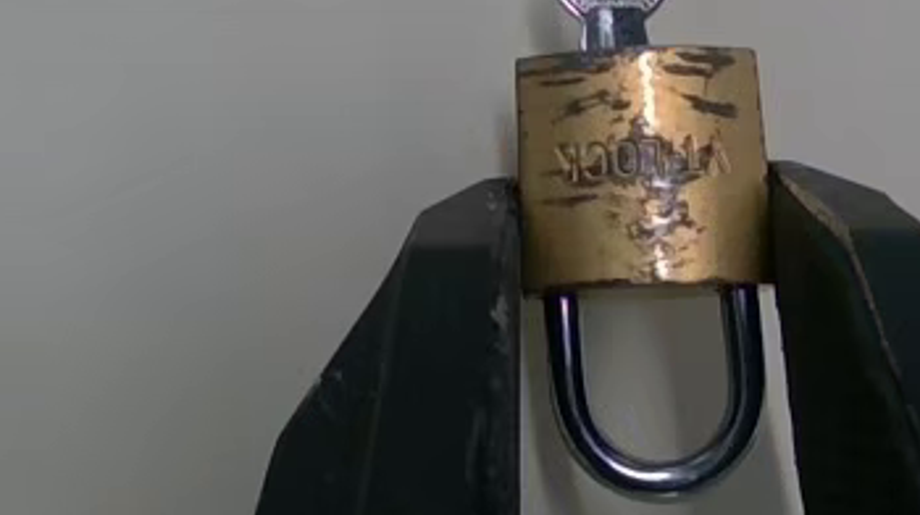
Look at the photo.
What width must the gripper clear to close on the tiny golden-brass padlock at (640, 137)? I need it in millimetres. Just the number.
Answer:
23
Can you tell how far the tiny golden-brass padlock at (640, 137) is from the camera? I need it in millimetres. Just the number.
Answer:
94
